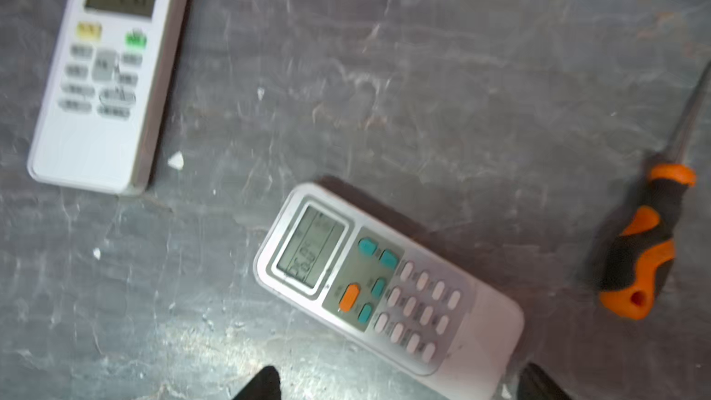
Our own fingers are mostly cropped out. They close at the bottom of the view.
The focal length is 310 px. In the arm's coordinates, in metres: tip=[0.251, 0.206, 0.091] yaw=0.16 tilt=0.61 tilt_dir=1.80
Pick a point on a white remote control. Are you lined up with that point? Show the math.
White remote control: at (405, 304)
Going straight down, the gripper lands at: (398, 335)
Error right in the picture ≈ 0.004 m
Error up in the picture ≈ 0.014 m
Picture right, in the arm's axes = (cos(yaw), sin(yaw)) = (cos(0.16), sin(0.16)) = (0.987, 0.159)
Picture up, in the arm's axes = (-sin(yaw), cos(yaw)) = (-0.159, 0.987)
Move = error right × picture right + error up × picture up = 0.004 × (0.987, 0.159) + 0.014 × (-0.159, 0.987) = (0.002, 0.014) m
New position = tip + move = (0.251, 0.206) + (0.002, 0.014) = (0.253, 0.220) m
Length of the move = √(0.002² + 0.014²) = 0.014 m
Lined up (within 0.02 m)? 0.014 < 0.02, so yes
